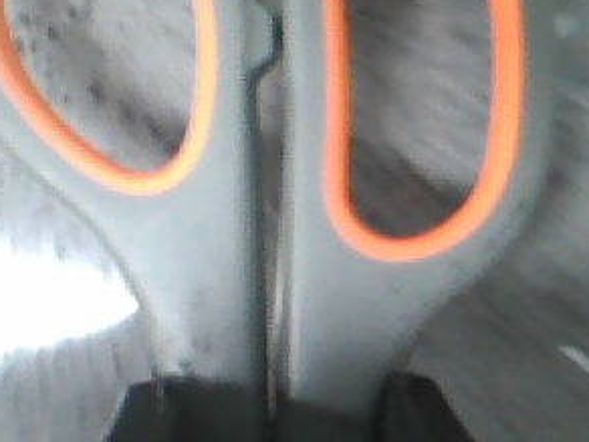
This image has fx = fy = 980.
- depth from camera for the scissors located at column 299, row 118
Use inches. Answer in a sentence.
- In camera coordinates, the scissors located at column 299, row 118 have a depth of 4.4 inches.
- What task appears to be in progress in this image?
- A gripper appears to be grasping, or about to grasp, a pair of scissors.
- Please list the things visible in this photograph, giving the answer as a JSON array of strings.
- ["scissors with grey and orange handles", "dark gripper fingers", "grey streaked surface"]
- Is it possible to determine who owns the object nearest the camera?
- No, the photograph does not show who owns it.
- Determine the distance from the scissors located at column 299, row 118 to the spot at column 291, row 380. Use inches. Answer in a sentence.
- The vector from the scissors located at column 299, row 118 to the spot at column 291, row 380 has a length of 1.2 inches.
